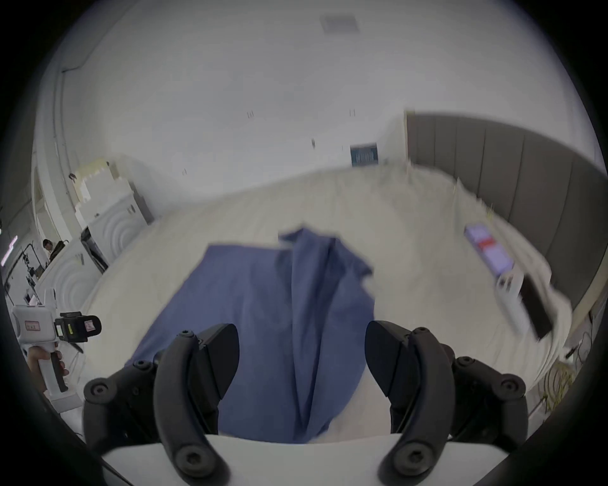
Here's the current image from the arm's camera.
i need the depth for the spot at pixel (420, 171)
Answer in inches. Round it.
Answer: Approximately 26 in
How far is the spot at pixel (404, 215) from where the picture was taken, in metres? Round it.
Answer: Approximately 0.46 m
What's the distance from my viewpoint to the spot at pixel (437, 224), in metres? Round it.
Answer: Approximately 0.39 m
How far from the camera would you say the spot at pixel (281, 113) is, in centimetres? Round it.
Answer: Approximately 89 cm
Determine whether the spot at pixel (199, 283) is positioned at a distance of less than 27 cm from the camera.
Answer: No
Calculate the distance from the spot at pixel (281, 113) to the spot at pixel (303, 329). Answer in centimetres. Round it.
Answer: Approximately 112 cm
